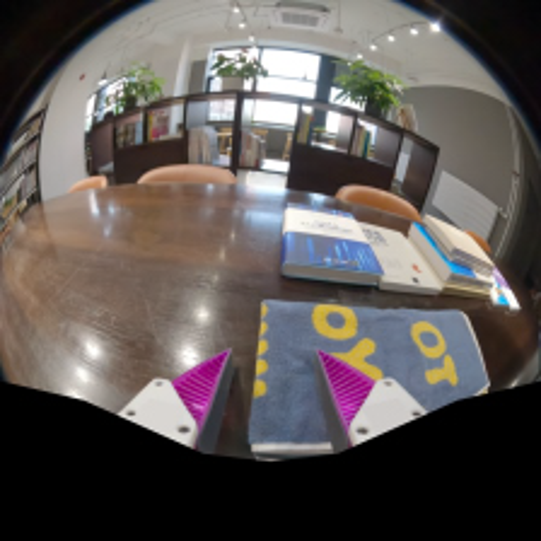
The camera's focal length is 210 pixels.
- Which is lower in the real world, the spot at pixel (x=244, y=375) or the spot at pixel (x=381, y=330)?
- The spot at pixel (x=244, y=375).
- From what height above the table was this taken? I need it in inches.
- Approximately 7.7 inches.
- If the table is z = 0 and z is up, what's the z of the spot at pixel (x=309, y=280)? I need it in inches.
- Approximately 0.0 inches.
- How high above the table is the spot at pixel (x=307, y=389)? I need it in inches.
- Approximately 0.7 inches.
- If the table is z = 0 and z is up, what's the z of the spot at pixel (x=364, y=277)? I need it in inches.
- Approximately 0.8 inches.
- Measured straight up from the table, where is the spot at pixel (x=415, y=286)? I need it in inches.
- Approximately 0.6 inches.
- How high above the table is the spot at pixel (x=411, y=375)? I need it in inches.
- Approximately 0.7 inches.
